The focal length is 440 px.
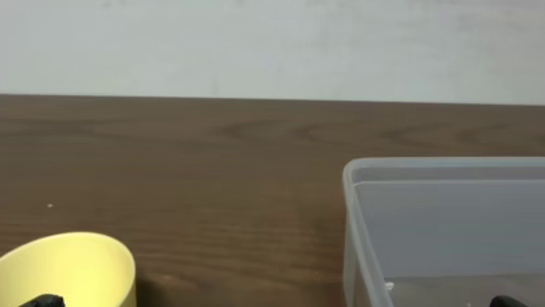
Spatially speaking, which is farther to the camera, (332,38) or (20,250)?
(332,38)

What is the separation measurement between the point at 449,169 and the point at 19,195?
37.9 cm

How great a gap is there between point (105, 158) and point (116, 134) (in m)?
0.06

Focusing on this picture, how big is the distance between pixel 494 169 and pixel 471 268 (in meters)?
0.09

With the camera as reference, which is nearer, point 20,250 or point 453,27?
point 20,250

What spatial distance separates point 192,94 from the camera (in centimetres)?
60.9

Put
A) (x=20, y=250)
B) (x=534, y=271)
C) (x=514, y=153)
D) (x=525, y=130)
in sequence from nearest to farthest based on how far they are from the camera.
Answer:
1. (x=20, y=250)
2. (x=534, y=271)
3. (x=514, y=153)
4. (x=525, y=130)

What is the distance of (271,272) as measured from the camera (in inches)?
13.08

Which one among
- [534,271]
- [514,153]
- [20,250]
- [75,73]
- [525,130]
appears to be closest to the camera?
[20,250]

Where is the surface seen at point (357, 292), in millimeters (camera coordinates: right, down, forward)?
(51, 84, 260)

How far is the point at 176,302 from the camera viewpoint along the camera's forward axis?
305 millimetres

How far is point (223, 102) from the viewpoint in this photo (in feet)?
1.99

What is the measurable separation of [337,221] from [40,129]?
0.38 metres

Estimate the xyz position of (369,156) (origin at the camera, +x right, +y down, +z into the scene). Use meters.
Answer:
(0.109, 0.003, 0.490)

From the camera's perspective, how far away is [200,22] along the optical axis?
55.7 centimetres

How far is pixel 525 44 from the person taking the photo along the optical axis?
0.57 m

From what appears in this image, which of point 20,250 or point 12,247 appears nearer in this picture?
point 20,250

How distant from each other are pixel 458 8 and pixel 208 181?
377 millimetres

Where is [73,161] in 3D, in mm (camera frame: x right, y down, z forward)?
(-213, 9, 464)

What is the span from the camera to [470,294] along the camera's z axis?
315 millimetres

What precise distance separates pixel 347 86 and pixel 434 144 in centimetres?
14.6

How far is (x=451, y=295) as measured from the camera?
0.31 meters

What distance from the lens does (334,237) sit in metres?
0.37
